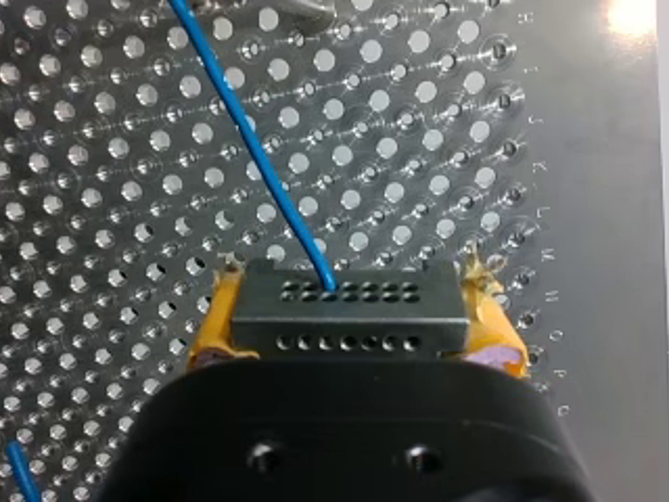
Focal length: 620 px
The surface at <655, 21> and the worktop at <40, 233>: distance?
about 0.287 metres
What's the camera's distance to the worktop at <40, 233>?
about 0.306 metres
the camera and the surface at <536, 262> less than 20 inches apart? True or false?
true
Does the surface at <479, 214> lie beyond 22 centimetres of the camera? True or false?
true
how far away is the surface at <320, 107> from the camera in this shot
about 0.272 metres
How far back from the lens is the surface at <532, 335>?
about 0.293 metres
